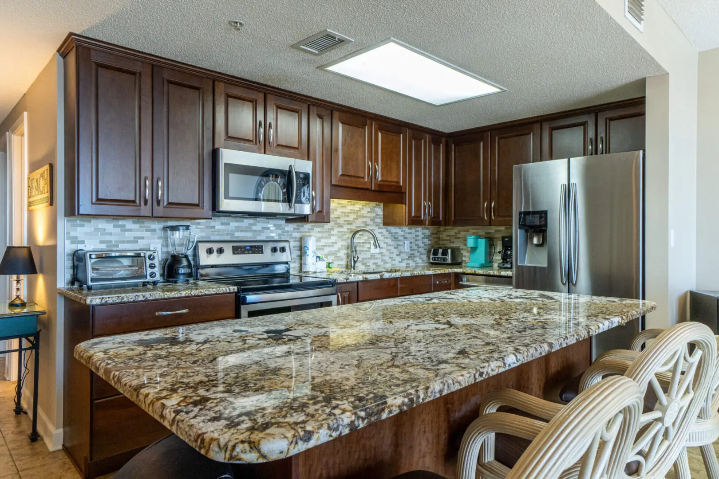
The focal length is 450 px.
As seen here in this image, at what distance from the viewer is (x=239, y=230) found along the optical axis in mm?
3287

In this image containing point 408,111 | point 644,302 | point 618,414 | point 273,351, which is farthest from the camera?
point 408,111

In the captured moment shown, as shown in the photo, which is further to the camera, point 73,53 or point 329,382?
point 73,53

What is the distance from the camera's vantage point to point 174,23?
2203 mm

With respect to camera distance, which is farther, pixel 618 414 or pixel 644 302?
pixel 644 302

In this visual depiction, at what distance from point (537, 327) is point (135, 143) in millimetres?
2316

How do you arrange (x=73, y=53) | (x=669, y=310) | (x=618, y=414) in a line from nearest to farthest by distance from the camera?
(x=618, y=414), (x=73, y=53), (x=669, y=310)

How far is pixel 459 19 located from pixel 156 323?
2102mm

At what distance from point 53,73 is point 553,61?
288cm

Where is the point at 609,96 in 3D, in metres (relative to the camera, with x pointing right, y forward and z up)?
(1.82, 3.29, 1.04)

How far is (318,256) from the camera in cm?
379

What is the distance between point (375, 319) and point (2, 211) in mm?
4699

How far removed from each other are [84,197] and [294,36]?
1378 millimetres

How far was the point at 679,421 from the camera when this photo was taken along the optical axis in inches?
40.1

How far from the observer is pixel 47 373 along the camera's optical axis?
270 centimetres

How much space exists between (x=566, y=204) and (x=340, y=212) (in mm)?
1817

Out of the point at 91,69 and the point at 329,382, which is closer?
the point at 329,382

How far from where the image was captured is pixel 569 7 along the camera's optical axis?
2010mm

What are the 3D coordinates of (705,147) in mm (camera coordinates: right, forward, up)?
(2589, 3383, 693)

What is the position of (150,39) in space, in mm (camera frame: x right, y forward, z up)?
(-1101, 2383, 1054)

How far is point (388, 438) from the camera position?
1.04 m

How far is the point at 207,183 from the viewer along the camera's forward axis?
9.28ft

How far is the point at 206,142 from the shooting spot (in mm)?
2820
